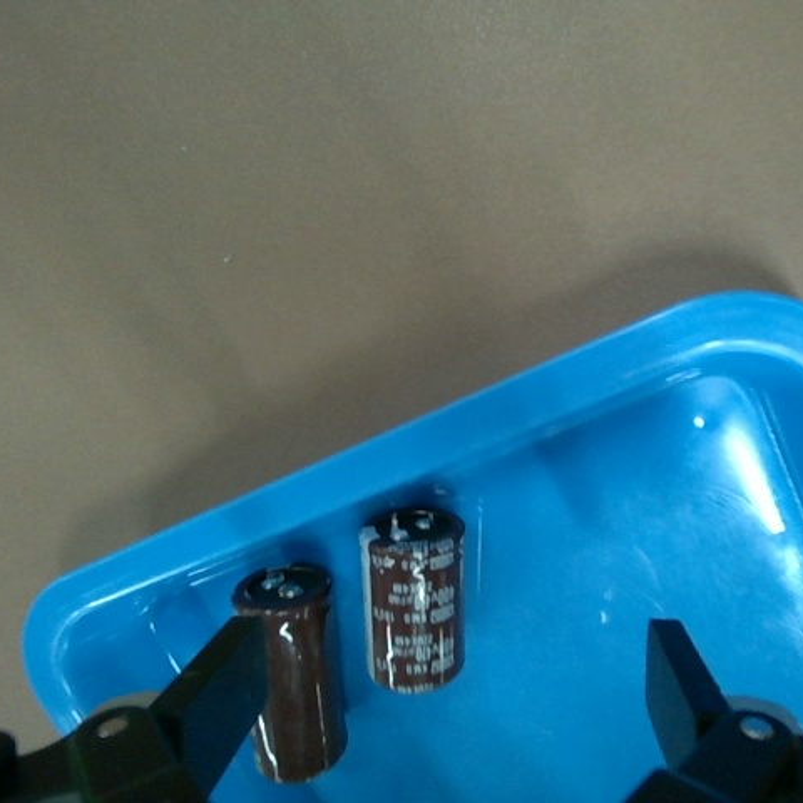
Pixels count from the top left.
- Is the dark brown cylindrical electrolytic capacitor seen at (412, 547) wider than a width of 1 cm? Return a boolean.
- true
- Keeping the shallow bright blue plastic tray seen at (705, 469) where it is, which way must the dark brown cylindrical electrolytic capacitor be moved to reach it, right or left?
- right
